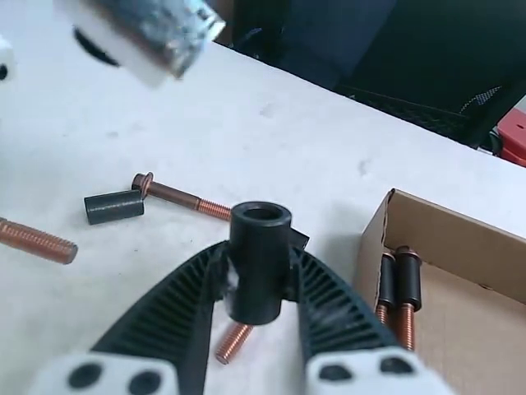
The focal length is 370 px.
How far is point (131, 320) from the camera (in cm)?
9.3
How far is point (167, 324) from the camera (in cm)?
9.3
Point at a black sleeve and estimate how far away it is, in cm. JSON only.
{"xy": [260, 239], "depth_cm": 11.6}
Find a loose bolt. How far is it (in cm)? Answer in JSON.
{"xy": [177, 196], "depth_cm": 26.1}
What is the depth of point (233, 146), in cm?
32.2
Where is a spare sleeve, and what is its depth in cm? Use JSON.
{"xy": [113, 206], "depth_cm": 23.6}
